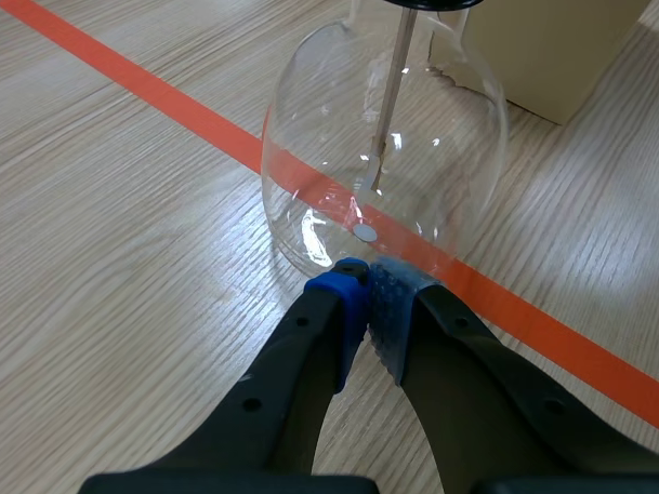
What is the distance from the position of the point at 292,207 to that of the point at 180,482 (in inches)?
6.70

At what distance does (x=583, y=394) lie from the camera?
0.168 meters

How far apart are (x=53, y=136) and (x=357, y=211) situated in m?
0.171

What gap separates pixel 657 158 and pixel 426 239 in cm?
16.7

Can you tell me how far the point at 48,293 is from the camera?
0.181 metres

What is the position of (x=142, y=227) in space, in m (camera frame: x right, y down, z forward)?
(-0.089, -0.009, 0.203)

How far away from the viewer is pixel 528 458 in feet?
0.208

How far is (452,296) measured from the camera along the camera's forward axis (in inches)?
3.98

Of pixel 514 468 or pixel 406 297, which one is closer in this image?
pixel 514 468

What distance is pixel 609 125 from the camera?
0.266 meters

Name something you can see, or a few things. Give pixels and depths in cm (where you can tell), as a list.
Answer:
- flat beige box (559,47): 23.6 cm
- flask (386,154)

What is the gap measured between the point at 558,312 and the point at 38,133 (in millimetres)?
282

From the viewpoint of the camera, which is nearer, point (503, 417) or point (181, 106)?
point (503, 417)

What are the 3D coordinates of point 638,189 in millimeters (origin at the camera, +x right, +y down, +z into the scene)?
(175, -33, 236)

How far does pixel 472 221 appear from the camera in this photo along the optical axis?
21.5 cm

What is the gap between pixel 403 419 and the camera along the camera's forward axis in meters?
0.160

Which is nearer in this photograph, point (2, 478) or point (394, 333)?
point (394, 333)

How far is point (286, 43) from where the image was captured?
0.292 meters
